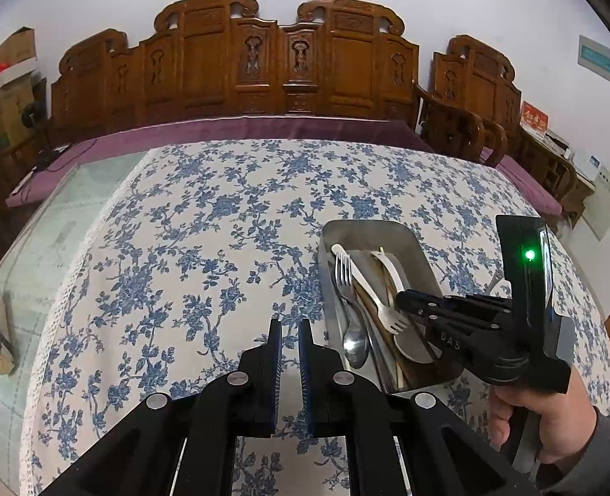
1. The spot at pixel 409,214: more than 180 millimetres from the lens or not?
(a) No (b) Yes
b
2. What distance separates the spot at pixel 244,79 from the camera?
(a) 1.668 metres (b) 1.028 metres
b
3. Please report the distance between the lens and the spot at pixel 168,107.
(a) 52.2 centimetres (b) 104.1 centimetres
b
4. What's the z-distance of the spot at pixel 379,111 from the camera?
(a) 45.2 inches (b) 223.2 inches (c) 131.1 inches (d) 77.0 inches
a
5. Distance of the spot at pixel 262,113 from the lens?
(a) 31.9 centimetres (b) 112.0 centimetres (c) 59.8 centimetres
b
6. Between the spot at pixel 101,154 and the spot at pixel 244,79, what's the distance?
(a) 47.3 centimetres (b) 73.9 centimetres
b
